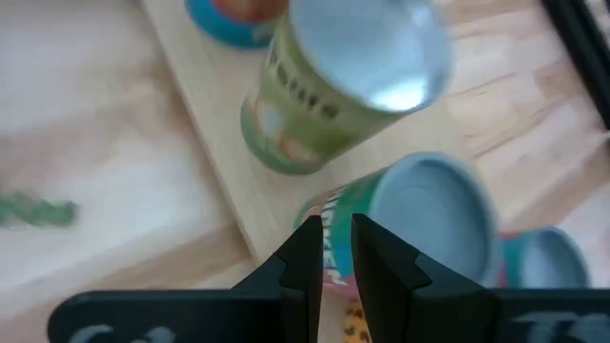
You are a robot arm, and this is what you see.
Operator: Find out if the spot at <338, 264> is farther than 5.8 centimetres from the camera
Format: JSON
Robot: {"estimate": true}
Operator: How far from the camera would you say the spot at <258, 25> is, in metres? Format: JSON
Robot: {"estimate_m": 0.185}
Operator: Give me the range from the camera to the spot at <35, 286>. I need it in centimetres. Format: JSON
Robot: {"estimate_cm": 16.9}
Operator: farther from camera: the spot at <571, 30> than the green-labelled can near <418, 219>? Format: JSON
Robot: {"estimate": true}
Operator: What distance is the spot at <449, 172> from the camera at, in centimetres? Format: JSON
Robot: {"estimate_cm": 13.9}
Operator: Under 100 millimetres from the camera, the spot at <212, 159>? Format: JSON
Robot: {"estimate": false}
